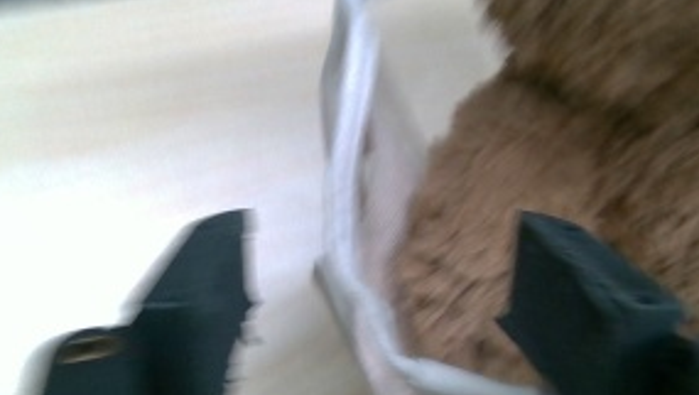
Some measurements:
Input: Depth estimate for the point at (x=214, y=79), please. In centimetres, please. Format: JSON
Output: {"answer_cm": 31}
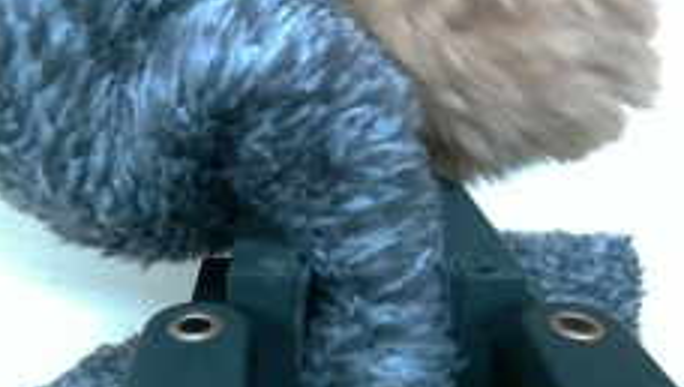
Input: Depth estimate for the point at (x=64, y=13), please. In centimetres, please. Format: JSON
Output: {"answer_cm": 7}
